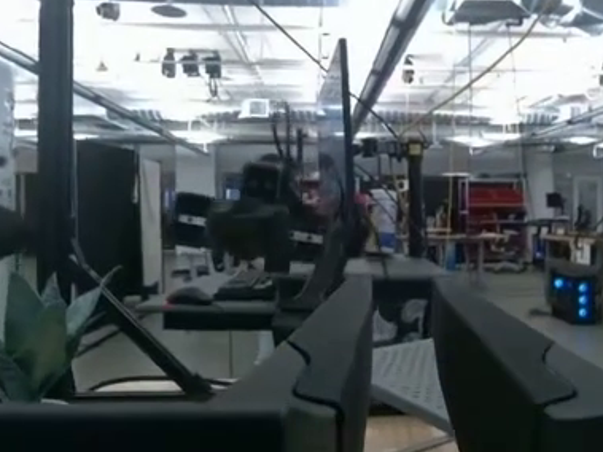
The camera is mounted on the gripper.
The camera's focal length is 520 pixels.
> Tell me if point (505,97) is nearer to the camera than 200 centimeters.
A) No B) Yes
A
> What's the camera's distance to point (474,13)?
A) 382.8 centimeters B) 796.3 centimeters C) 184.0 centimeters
A
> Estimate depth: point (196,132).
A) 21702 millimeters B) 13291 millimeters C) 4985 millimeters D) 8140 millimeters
C
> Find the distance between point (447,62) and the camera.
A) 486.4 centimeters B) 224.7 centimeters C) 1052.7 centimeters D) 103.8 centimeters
A
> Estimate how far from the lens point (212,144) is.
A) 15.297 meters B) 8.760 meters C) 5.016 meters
C
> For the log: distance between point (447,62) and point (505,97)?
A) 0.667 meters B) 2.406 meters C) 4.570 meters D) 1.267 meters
A
